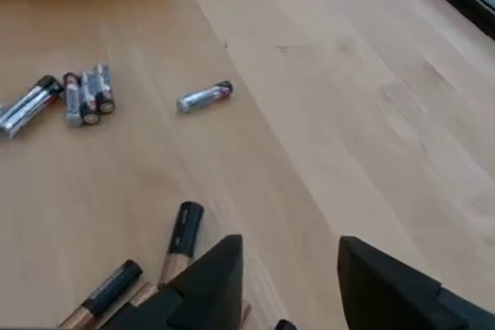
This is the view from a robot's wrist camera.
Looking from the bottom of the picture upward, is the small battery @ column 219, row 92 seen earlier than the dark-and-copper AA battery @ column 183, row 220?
no
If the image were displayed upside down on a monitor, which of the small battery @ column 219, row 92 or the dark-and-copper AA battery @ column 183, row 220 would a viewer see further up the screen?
the dark-and-copper AA battery
